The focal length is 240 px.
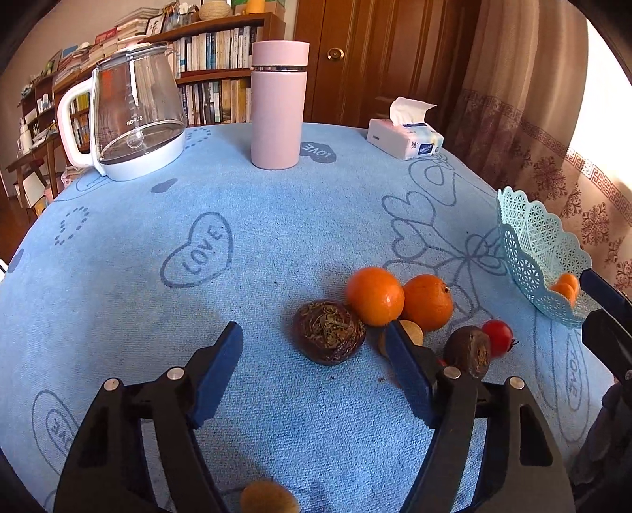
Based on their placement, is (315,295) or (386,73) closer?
(315,295)

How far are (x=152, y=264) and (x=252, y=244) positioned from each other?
86 mm

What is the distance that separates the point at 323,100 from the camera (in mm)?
988

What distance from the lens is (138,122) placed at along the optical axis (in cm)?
21.8

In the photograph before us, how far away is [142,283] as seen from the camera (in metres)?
0.150

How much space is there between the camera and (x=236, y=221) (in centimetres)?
20.8

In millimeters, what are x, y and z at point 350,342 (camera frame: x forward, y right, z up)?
(127, 20, -45)

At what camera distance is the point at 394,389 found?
12.5 centimetres

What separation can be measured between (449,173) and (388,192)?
7.13 inches

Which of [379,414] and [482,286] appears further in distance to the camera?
[482,286]

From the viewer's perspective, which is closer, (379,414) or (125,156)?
(379,414)

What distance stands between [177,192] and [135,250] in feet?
0.288

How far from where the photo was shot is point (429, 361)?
80 millimetres

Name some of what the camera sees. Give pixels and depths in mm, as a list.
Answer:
- dark wrinkled fruit (330,337): 125 mm

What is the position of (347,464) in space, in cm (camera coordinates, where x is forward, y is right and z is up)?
(9.3, 1.8, -10.7)

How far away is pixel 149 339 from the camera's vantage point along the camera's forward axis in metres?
0.124

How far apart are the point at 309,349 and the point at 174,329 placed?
88 mm

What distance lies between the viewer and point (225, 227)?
0.660 ft
